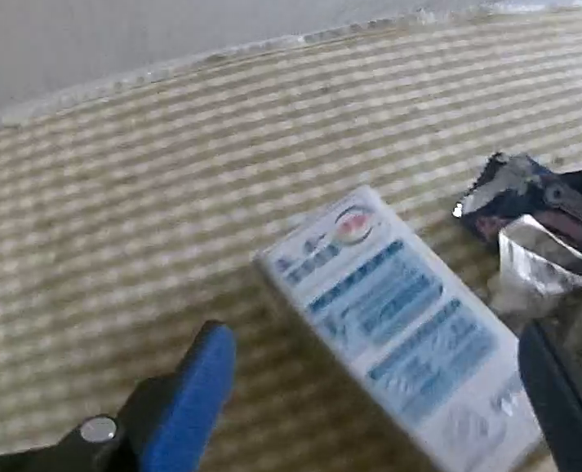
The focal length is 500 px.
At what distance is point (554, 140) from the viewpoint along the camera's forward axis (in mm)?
244

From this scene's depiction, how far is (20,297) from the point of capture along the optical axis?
201 millimetres

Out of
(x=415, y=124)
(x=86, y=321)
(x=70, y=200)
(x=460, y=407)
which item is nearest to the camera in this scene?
(x=460, y=407)

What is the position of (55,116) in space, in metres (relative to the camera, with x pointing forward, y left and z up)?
(0.242, 0.128, 0.060)

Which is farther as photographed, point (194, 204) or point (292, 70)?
point (292, 70)

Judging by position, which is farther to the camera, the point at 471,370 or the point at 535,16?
the point at 535,16

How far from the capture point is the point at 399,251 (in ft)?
0.568

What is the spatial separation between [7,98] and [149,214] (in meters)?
0.333

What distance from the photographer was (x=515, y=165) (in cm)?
21.1

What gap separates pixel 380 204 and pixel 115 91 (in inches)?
6.24

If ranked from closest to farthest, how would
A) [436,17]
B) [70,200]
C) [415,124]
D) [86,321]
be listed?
[86,321] < [70,200] < [415,124] < [436,17]

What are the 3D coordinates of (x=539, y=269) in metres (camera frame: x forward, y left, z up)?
(0.168, -0.090, -0.013)

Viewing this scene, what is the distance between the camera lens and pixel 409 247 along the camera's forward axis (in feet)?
0.571

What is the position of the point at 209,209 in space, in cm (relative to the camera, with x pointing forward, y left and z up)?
(22.2, 3.6, 1.2)

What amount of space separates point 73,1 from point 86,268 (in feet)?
1.073

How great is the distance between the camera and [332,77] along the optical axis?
0.848 ft

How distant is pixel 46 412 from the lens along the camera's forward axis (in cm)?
18.0

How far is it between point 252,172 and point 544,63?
19.6cm

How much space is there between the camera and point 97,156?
23.3cm

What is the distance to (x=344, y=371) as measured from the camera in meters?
0.157

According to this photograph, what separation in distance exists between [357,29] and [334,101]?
0.191 ft

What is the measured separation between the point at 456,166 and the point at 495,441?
139 millimetres

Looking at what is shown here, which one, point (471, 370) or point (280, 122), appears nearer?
point (471, 370)
